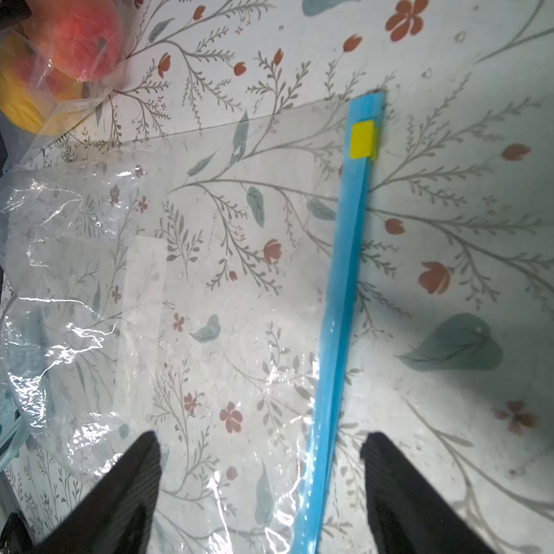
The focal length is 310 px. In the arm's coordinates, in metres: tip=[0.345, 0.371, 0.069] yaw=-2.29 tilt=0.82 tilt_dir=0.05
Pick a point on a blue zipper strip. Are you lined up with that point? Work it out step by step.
Blue zipper strip: pixel (367, 108)
Spot straight below the gripper: (342, 402)
Gap right in the picture ≈ 0.018 m
Gap up in the picture ≈ 0.119 m
Picture right, in the arm's axes = (cos(yaw), sin(yaw)) = (cos(-2.29), sin(-2.29)) = (-0.659, -0.752)
Picture up, in the arm's axes = (-sin(yaw), cos(yaw)) = (0.752, -0.659)
Move = gap right × picture right + gap up × picture up = 0.018 × (-0.659, -0.752) + 0.119 × (0.752, -0.659) = (0.078, -0.092) m
New position = tip + move = (0.345, 0.371) + (0.078, -0.092) = (0.423, 0.279) m
Distance to move = √(0.078² + (-0.092)²) = 0.121 m
Lined up (within 0.02 m)? 0.121 ≥ 0.02, so no
